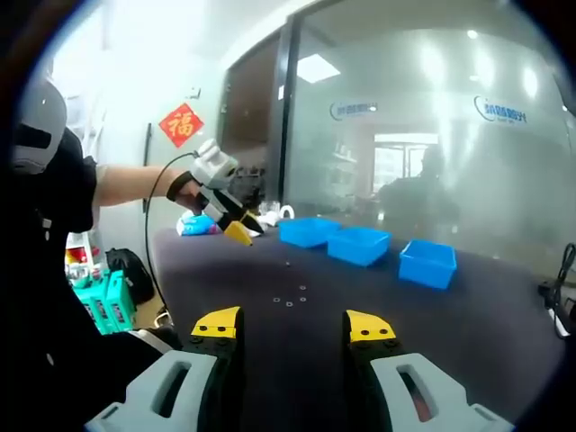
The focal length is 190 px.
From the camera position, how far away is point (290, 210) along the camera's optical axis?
0.964 meters

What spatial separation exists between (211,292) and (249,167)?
1.290 m

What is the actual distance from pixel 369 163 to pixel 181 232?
727 mm

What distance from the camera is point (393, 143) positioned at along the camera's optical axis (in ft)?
2.003

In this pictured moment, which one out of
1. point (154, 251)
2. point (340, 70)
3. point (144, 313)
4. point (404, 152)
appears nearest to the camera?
point (154, 251)

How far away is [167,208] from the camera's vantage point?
1432mm

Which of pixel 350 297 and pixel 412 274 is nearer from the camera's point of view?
pixel 350 297

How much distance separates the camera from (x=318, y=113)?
825 millimetres

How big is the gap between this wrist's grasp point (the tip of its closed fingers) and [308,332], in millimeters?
99

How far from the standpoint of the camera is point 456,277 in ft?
0.994

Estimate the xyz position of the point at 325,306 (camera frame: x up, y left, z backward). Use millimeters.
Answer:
(-119, -40, -250)

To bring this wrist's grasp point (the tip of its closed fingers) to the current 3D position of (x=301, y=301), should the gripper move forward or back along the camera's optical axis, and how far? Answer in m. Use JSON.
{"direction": "forward", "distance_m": 0.135}

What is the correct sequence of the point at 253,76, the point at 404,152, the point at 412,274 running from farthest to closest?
the point at 253,76, the point at 404,152, the point at 412,274

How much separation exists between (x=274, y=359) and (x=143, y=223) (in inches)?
69.03

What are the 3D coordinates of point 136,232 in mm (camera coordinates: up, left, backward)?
(-90, 1423, -1243)

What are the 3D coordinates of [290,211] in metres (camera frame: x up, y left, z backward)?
(0.057, 0.035, -0.962)

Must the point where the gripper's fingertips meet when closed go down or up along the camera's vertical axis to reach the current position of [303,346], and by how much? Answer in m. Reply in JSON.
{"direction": "down", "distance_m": 0.076}

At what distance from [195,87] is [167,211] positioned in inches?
47.84

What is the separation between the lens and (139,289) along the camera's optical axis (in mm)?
1060

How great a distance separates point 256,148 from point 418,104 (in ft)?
3.641

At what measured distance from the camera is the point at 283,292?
28.6 cm

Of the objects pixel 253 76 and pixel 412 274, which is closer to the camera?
pixel 412 274

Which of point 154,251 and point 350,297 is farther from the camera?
point 154,251

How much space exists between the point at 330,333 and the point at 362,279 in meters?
0.163

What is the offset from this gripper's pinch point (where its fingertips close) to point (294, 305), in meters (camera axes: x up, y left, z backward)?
(-0.061, 0.015, -0.122)

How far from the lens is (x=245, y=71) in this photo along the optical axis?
4.309 ft

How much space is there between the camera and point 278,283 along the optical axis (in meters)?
0.313
